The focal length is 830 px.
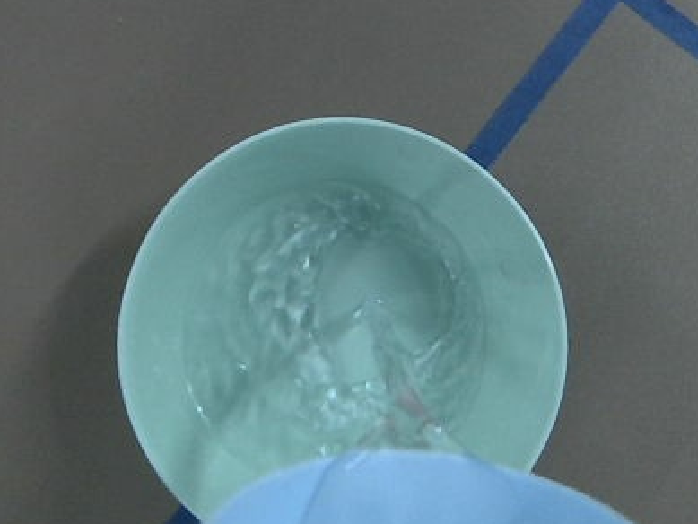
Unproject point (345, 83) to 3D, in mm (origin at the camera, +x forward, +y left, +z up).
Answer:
(272, 1, 59)

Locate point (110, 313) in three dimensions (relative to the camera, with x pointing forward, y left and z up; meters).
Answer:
(0.262, 0.075, -0.016)

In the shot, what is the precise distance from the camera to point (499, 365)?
0.808 ft

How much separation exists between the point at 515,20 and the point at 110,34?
0.447 ft

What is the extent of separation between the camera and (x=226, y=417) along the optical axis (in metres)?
0.250

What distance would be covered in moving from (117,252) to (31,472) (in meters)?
0.072

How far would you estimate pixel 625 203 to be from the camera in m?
0.275

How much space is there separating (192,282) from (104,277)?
0.037 m

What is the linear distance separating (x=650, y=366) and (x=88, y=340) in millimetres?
180

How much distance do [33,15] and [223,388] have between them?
13.7 cm

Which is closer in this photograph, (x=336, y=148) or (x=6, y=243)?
(x=336, y=148)

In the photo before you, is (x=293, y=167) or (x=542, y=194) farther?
(x=542, y=194)

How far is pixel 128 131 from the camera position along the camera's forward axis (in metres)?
0.266

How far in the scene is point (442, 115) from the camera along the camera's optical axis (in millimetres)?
273

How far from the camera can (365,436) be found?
254 mm

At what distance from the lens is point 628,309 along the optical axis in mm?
273

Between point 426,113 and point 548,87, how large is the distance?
0.140 feet

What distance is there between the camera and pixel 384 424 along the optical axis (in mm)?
255

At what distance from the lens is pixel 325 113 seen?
0.270 m

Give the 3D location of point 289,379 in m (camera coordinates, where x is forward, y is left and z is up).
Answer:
(0.254, 0.018, -0.036)

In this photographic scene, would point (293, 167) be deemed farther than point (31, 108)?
No
